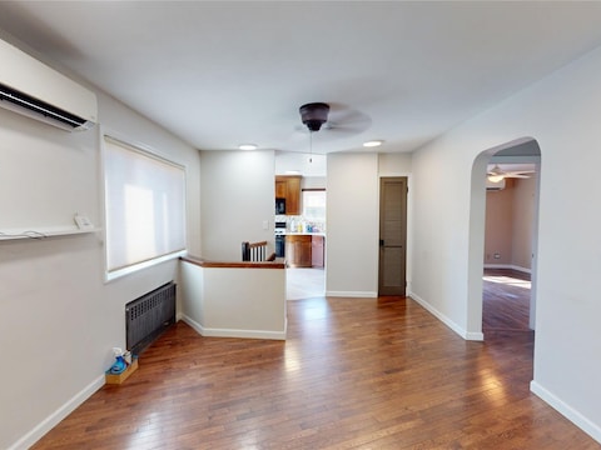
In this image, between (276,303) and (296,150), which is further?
(296,150)

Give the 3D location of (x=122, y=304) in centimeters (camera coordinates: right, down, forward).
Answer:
(-161, 71, 247)

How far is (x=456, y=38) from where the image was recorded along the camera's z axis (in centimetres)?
172

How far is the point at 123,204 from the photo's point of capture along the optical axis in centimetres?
255

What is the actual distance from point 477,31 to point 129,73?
2147 millimetres

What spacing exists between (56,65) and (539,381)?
4.11 metres

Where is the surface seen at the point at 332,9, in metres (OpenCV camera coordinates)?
(0.14, -1.03, 1.42)

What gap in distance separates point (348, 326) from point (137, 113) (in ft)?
10.9

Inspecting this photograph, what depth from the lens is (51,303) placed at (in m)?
1.71

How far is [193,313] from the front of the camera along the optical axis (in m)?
3.51

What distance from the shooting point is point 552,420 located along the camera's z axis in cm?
215

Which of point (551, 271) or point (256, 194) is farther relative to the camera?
point (256, 194)

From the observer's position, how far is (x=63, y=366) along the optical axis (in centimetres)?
181

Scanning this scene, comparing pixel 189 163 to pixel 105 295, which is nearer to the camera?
pixel 105 295

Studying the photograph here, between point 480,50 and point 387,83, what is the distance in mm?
573

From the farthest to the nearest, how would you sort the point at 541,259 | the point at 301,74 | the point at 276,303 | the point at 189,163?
1. the point at 189,163
2. the point at 276,303
3. the point at 541,259
4. the point at 301,74

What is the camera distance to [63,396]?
5.92 ft

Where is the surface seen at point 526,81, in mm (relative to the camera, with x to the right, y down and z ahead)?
(1664, -1072, 2378)

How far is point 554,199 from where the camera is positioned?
2.29m

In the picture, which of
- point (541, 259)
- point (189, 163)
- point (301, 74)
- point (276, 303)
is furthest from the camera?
point (189, 163)

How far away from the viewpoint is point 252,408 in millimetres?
2066

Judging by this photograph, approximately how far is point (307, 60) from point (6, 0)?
1533 millimetres

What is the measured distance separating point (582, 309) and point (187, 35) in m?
2.95
